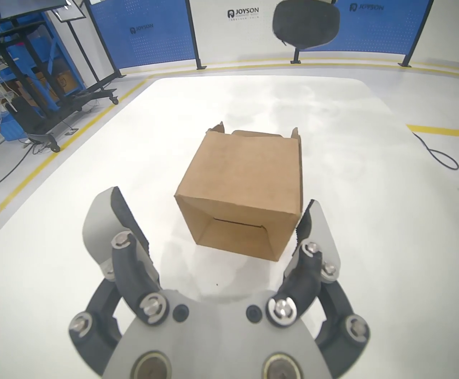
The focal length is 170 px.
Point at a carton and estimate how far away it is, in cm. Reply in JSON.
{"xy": [244, 172], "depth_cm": 11.7}
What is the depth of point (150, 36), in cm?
244.0
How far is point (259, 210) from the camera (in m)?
0.102
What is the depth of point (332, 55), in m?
2.284
